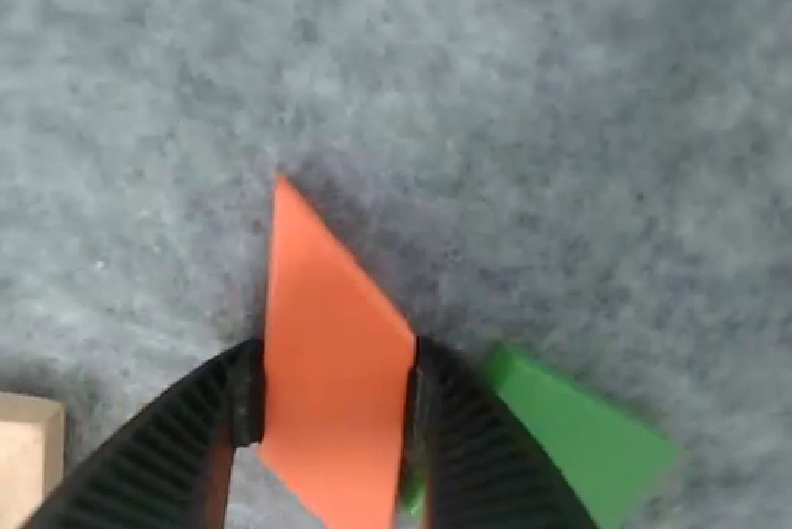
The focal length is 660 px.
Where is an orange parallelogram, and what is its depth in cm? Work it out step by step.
Location: (338, 342)
Endpoints: (265, 370), (405, 380)
Span in the image = sqrt((405 - 265)^2 + (380 - 370)^2) = 140 px
True span: about 2.4 cm
Depth = focal length * true span / span in the image = 660 * 2.4 / 140 = 11.3 cm
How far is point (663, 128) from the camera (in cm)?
10.8
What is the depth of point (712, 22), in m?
0.103
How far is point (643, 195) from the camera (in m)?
0.111
